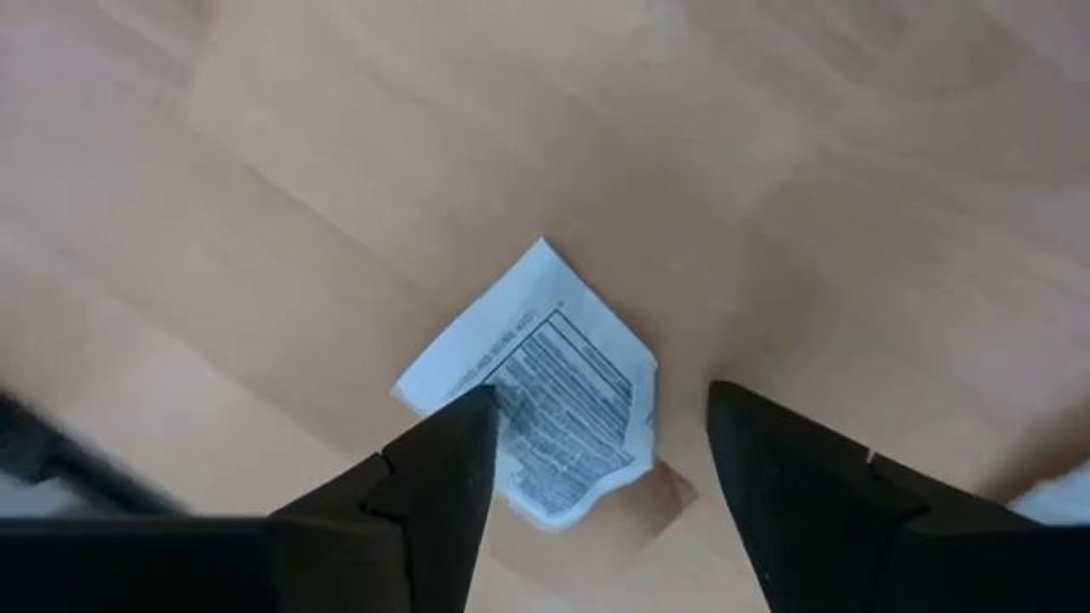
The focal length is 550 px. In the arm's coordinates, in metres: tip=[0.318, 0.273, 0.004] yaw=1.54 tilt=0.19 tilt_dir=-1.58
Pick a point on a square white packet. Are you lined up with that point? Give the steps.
Square white packet: at (537, 383)
Going straight down, the gripper lands at: (601, 397)
Offset right in the image ≈ -0.013 m
Offset up in the image ≈ 0.002 m
Image right, in the arm's axes = (cos(yaw), sin(yaw)) = (cos(1.54), sin(1.54)) = (0.031, 1.000)
Image up, in the arm's axes = (-sin(yaw), cos(yaw)) = (-1.000, 0.031)
Move = offset right * image right + offset up * image up = -0.013 * (0.031, 1.000) + 0.002 * (-1.000, 0.031) = (-0.002, -0.013) m
Goal = tip + move = (0.318, 0.273) + (-0.002, -0.013) = (0.316, 0.260) m
Length of the move = sqrt((-0.002)^2 + (-0.013)^2) = 0.013 m
Lined up (within 0.02 m)? 0.013 < 0.02, so yes
